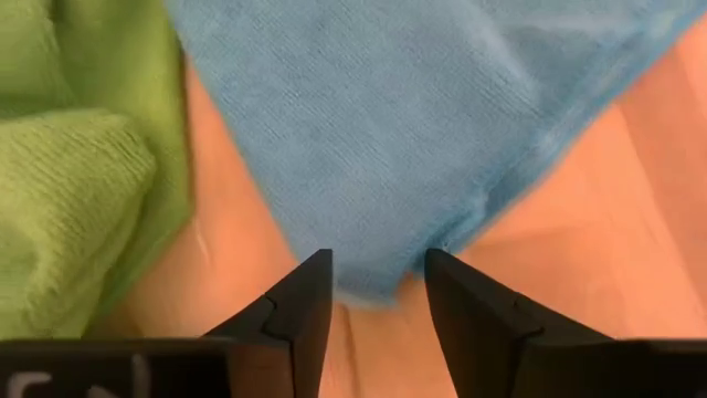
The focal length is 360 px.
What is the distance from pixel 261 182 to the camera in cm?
13.3

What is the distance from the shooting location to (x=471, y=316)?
7.6 cm

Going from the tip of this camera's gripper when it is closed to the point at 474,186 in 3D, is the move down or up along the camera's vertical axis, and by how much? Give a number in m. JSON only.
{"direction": "up", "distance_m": 0.024}

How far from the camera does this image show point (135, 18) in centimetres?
13.9

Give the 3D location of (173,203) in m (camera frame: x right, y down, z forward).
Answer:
(-0.065, 0.001, 0.132)

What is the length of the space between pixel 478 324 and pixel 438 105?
8.1 centimetres

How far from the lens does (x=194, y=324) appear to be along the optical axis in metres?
0.129

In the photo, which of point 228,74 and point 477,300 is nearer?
point 477,300

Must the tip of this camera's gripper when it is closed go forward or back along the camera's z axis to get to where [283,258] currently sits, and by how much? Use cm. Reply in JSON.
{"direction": "forward", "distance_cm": 2.1}

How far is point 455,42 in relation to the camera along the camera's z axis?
0.130m

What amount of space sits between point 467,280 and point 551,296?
56 mm

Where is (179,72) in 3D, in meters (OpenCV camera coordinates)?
(-0.069, -0.052, 0.143)

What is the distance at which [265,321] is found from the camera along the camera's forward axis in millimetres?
63

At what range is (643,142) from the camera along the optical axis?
12.5 centimetres

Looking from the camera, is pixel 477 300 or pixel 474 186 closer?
pixel 477 300

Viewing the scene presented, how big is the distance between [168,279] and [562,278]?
140 mm

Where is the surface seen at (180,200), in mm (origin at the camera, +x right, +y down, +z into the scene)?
(-63, 0, 133)

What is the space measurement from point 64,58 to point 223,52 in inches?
2.13

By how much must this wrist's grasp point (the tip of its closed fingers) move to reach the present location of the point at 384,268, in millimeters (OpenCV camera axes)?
(1, 4, 14)

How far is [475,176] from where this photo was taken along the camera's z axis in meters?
0.124

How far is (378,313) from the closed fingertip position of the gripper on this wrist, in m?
0.025

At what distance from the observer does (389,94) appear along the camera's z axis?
0.131 meters

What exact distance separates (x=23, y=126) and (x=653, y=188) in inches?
8.00

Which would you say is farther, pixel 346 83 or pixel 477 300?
pixel 346 83

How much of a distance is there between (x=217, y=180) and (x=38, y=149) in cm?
5.2
